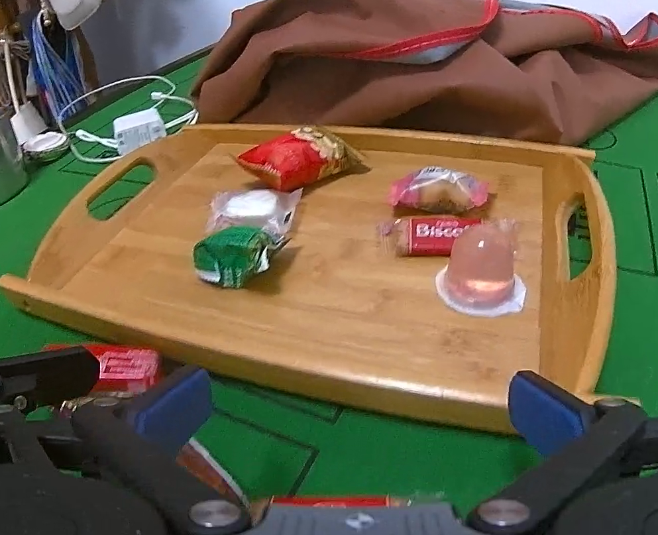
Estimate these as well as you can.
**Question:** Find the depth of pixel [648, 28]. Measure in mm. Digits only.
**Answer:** 542

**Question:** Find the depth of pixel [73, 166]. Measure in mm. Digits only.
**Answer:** 500

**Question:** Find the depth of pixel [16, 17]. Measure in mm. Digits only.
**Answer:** 751

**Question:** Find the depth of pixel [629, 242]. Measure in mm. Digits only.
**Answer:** 291

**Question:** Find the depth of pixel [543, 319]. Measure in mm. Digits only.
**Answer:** 233

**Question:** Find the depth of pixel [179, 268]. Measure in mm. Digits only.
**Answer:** 305

